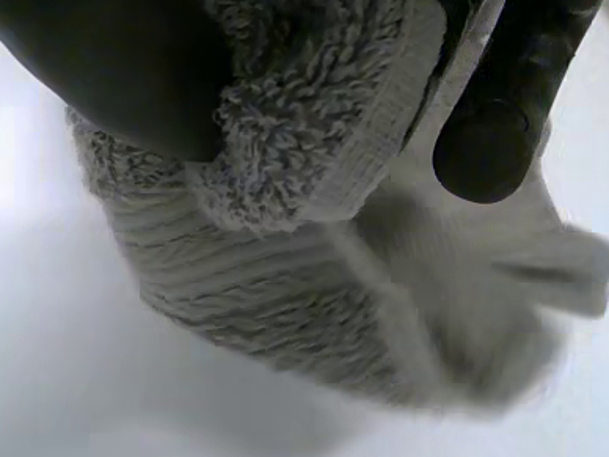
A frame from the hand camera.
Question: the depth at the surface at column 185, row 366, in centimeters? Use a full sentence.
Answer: The camera is separated from the surface at column 185, row 366 by 23.5 centimeters.

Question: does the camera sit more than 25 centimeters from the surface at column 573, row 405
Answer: Yes.

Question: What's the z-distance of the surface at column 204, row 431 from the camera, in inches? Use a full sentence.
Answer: The surface at column 204, row 431 lies at roughly 9.0 inches from the camera.

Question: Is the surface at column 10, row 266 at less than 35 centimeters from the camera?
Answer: Yes.

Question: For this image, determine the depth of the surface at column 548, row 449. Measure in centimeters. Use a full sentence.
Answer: From the viewpoint of this photo, the surface at column 548, row 449 is 31.9 centimeters away.

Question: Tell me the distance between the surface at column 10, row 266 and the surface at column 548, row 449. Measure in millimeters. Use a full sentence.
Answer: The 3D distance between the surface at column 10, row 266 and the surface at column 548, row 449 comes to 268 millimeters.

